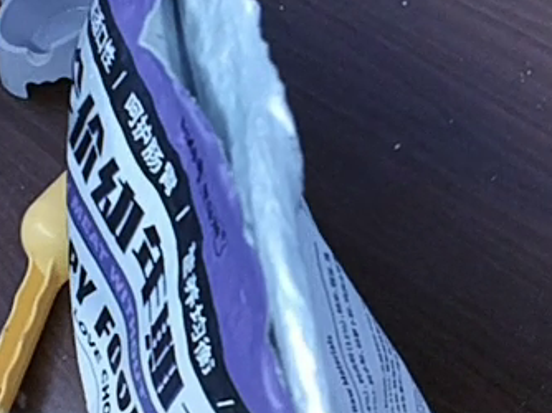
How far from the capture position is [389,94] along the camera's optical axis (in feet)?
1.525

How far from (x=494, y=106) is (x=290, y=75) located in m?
0.182

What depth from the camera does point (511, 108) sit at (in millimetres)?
446

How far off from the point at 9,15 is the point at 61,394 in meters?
0.375

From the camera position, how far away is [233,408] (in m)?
0.118

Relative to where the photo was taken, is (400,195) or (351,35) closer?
(400,195)

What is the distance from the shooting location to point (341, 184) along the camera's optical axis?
16.77 inches

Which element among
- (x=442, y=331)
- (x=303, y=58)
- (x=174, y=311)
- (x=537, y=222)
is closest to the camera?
(x=174, y=311)

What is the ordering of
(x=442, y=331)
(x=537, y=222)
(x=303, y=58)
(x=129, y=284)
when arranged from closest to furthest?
(x=129, y=284) < (x=442, y=331) < (x=537, y=222) < (x=303, y=58)

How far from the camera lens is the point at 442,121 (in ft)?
1.462

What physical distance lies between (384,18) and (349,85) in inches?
3.76

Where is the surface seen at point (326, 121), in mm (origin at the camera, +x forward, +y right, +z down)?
(457, 41, -70)

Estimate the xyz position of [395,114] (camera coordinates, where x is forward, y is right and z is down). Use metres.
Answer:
(0.454, 0.099, -0.076)

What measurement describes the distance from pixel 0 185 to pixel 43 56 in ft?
0.402

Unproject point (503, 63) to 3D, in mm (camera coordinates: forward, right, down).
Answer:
(473, 207, -131)

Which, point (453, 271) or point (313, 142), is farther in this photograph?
point (313, 142)

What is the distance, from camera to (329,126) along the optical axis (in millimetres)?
454

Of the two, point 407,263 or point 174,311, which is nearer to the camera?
point 174,311

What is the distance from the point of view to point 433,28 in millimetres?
503

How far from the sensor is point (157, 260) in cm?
15.3

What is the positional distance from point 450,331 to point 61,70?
0.398 m

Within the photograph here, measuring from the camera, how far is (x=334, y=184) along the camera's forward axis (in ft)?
1.400

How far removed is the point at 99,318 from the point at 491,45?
1.437ft
